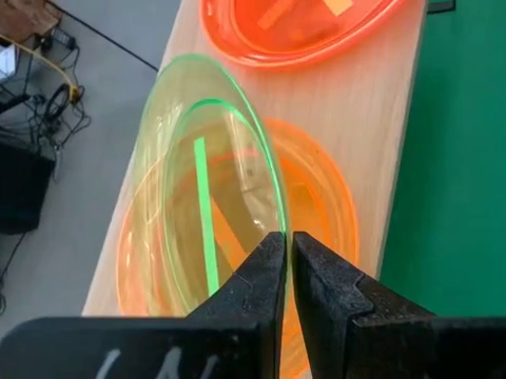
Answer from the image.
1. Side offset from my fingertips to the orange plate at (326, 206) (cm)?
2.3 centimetres right
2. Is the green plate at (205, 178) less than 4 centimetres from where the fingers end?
No
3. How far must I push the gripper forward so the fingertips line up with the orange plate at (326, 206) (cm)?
About 6.4 centimetres
